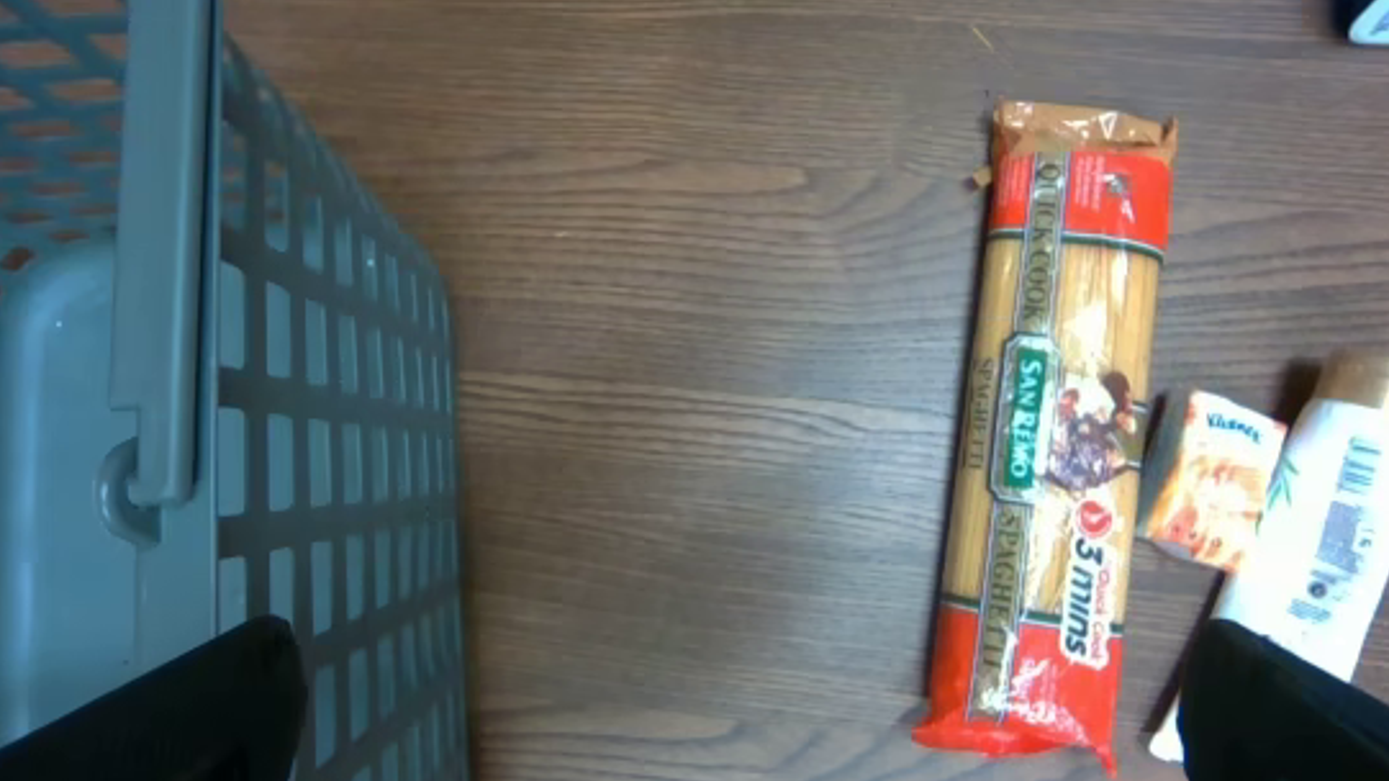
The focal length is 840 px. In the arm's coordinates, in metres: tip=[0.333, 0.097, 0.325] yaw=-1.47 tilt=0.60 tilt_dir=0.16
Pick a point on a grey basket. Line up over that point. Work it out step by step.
Grey basket: pixel (181, 461)
Going straight down, the gripper lands at: (750, 528)
Error right in the picture ~ -0.111 m
Error up in the picture ~ 0.023 m
Picture right, in the arm's axes = (cos(yaw), sin(yaw)) = (cos(-1.47), sin(-1.47)) = (0.101, -0.995)
Picture up, in the arm's axes = (-sin(yaw), cos(yaw)) = (0.995, 0.101)
Move = error right * picture right + error up * picture up = -0.111 * (0.101, -0.995) + 0.023 * (0.995, 0.101) = (0.012, 0.113) m
New position = tip + move = (0.333, 0.097) + (0.012, 0.113) = (0.345, 0.210) m
Distance to move = sqrt(0.012**2 + 0.113**2) = 0.114 m
Lined up before the move (within 0.02 m)? 0.114 >= 0.02, so no
